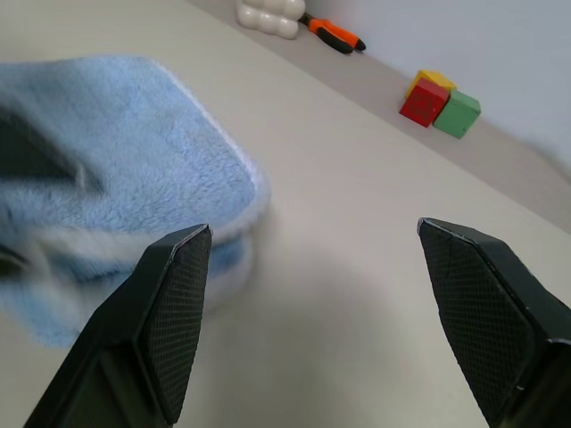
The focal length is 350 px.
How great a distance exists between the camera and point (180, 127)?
0.657 feet

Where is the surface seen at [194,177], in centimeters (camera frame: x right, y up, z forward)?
(-4.4, 1.8, 18.0)

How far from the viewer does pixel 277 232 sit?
0.194 m

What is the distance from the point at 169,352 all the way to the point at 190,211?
10.5cm

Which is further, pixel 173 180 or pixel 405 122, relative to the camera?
pixel 405 122

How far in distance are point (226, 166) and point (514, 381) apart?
0.156m

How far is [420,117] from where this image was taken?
42.8cm

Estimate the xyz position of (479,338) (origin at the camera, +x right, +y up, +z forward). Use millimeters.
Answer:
(40, -25, 71)

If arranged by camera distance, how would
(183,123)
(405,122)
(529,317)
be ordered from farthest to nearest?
(405,122)
(183,123)
(529,317)

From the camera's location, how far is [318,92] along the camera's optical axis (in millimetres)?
401

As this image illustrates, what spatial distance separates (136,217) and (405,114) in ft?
1.227

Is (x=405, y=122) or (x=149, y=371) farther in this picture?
(x=405, y=122)

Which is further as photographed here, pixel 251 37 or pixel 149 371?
pixel 251 37

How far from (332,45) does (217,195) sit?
1.488 ft

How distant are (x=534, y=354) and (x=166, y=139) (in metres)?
0.183

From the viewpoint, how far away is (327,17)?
549mm

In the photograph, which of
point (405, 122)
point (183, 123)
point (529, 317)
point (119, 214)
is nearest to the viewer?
point (529, 317)

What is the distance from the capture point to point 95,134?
0.592 ft

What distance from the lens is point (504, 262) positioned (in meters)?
0.070

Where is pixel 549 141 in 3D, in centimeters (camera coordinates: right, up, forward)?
(37.3, 10.0, 48.4)

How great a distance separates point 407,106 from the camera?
42.6 cm

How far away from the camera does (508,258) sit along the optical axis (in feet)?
0.232
